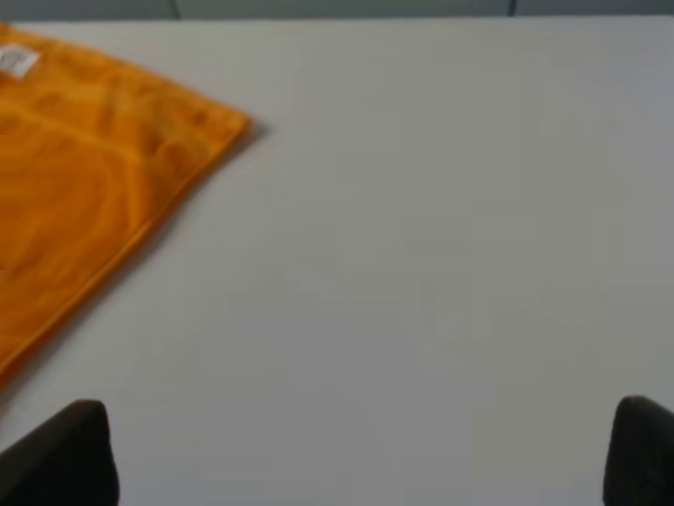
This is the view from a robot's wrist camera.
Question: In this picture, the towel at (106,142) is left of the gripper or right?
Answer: left

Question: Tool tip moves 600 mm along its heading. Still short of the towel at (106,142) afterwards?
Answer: nope

